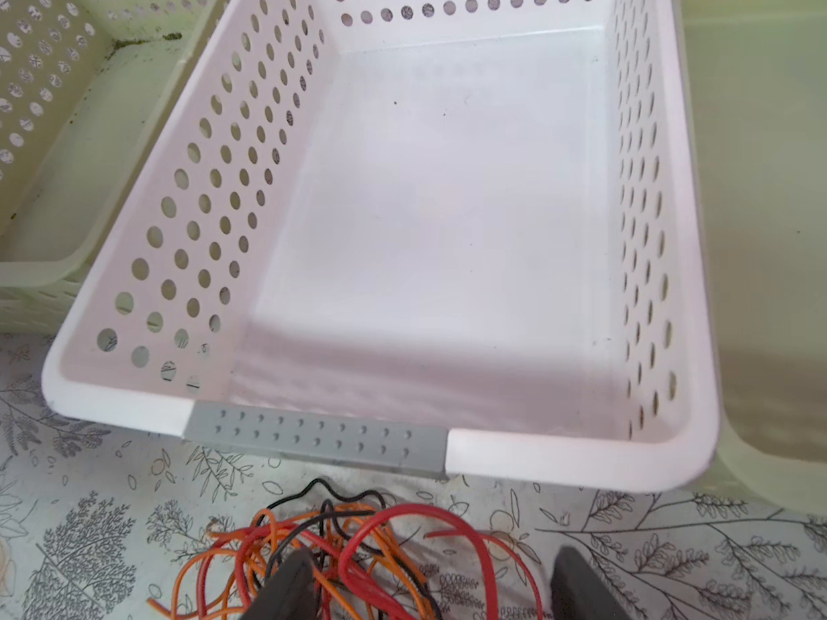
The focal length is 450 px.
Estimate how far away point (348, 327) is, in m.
0.235
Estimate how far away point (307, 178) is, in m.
0.288
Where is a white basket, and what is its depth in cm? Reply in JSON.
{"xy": [402, 243], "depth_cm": 25.1}
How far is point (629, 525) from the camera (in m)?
0.178
